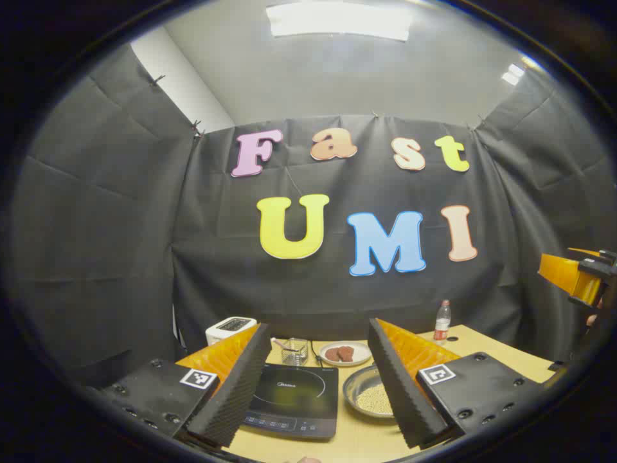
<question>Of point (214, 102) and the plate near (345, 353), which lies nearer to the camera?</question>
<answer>The nearer one is the plate near (345, 353).</answer>
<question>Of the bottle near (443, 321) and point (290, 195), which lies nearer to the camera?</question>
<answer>The nearer one is the bottle near (443, 321).</answer>
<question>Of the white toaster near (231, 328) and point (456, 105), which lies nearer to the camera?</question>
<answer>The nearer one is the white toaster near (231, 328).</answer>
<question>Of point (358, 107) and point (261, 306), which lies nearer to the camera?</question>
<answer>The nearer one is point (261, 306).</answer>
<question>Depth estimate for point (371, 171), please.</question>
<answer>About 100.7 cm.</answer>
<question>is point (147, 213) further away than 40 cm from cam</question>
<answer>Yes.</answer>
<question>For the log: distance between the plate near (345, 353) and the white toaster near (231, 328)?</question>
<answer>That's roughly 44.5 cm.</answer>
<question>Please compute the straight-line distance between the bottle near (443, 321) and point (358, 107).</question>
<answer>The distance is about 302.2 cm.</answer>
